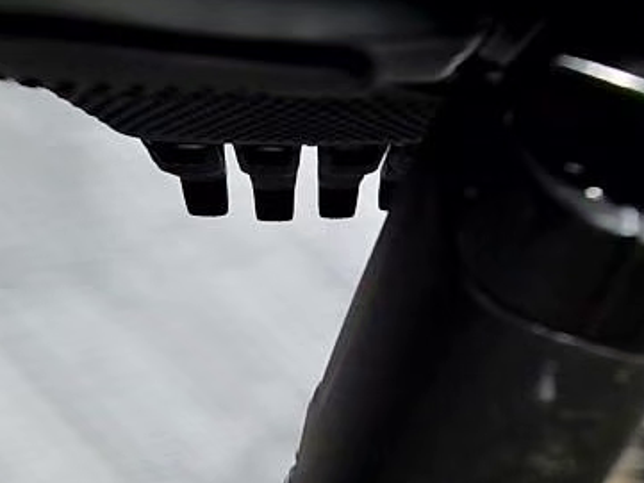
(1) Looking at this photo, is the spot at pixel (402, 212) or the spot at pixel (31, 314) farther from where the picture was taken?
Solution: The spot at pixel (31, 314)
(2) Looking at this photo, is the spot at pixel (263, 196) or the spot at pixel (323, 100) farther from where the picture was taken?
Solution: The spot at pixel (263, 196)
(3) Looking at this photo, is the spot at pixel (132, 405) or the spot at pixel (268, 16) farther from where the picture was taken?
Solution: The spot at pixel (132, 405)
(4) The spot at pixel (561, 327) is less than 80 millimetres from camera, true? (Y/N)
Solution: Y
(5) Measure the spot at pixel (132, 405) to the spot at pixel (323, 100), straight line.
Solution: About 870 millimetres
